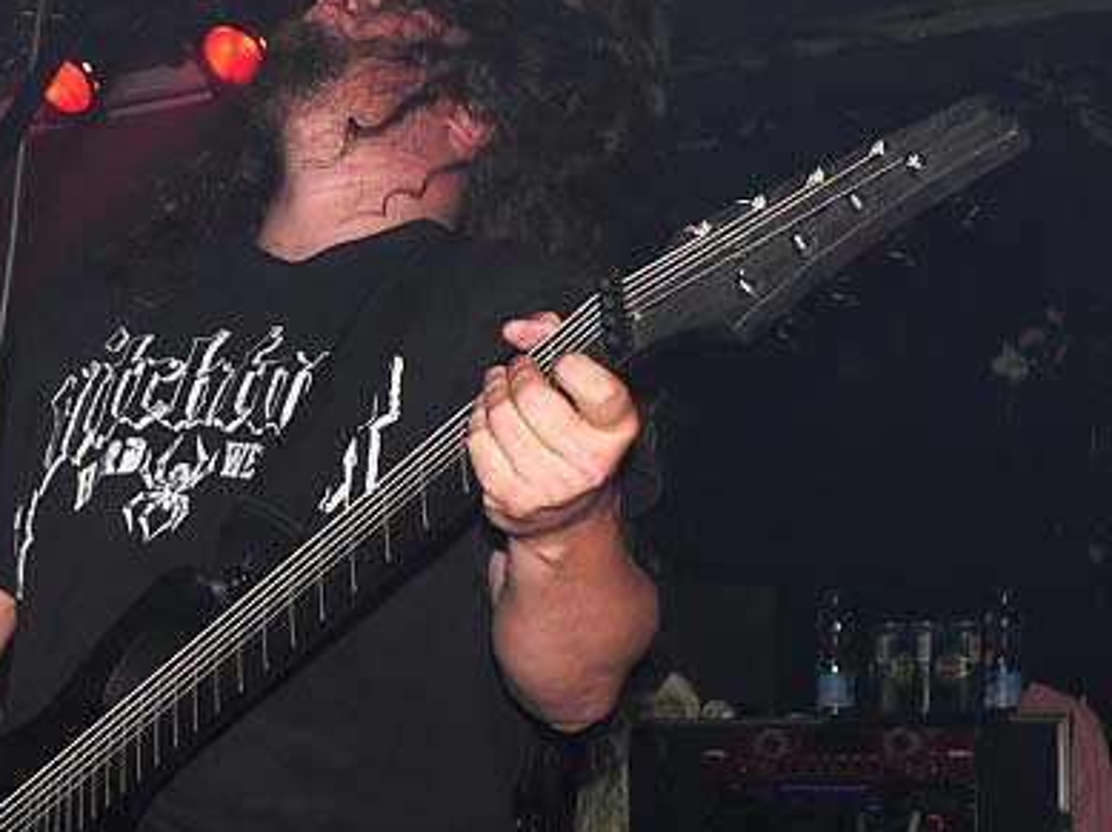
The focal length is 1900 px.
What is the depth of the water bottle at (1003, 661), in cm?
328.0
